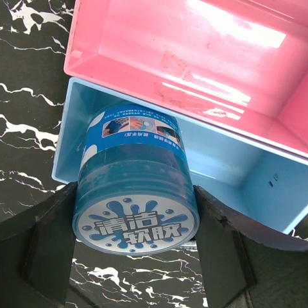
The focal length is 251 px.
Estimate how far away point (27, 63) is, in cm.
20.9
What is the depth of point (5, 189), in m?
0.27
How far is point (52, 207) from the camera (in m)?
0.10
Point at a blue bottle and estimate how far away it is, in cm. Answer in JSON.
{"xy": [134, 192], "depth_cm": 10.4}
